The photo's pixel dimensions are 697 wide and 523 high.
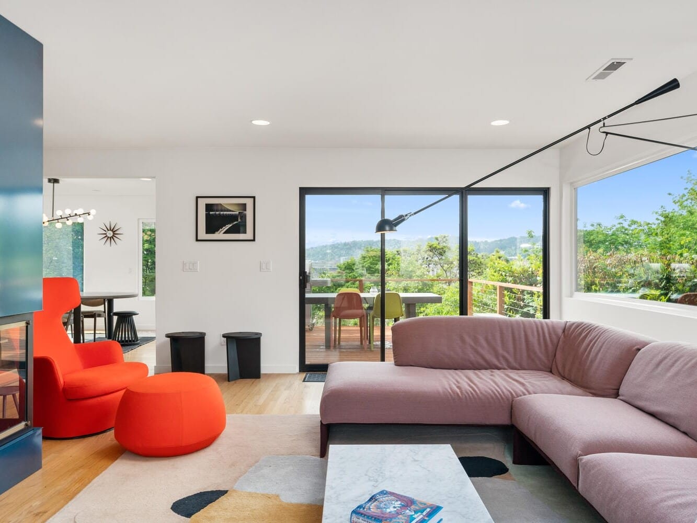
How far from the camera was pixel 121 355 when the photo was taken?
3719mm

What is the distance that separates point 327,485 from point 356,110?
2.86m

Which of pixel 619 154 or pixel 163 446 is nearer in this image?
pixel 163 446

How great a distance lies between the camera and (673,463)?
5.88ft

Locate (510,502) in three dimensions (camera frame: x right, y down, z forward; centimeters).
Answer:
(78, 116, 223)

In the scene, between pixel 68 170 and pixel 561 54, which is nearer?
pixel 561 54

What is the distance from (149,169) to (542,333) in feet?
13.8

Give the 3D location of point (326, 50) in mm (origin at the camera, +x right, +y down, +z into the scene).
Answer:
(-128, -1227, 2697)

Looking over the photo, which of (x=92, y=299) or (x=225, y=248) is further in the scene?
(x=92, y=299)

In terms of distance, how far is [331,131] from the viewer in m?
4.34

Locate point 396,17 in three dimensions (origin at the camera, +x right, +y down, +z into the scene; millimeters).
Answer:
(242, -1227, 2334)

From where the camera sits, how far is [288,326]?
16.5 feet

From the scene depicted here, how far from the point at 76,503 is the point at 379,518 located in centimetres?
163

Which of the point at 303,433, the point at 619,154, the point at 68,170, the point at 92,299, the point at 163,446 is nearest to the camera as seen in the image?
the point at 163,446

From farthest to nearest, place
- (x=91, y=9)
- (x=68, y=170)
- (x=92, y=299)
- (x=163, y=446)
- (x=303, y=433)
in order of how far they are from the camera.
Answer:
1. (x=92, y=299)
2. (x=68, y=170)
3. (x=303, y=433)
4. (x=163, y=446)
5. (x=91, y=9)

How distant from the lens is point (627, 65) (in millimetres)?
2895

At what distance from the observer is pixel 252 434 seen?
317cm

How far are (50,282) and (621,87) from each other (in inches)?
171

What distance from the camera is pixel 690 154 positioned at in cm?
325

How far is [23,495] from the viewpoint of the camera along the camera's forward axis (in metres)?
2.33

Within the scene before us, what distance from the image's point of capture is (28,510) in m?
2.18

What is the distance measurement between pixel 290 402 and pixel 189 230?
2.24 metres

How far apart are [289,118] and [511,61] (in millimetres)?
1867
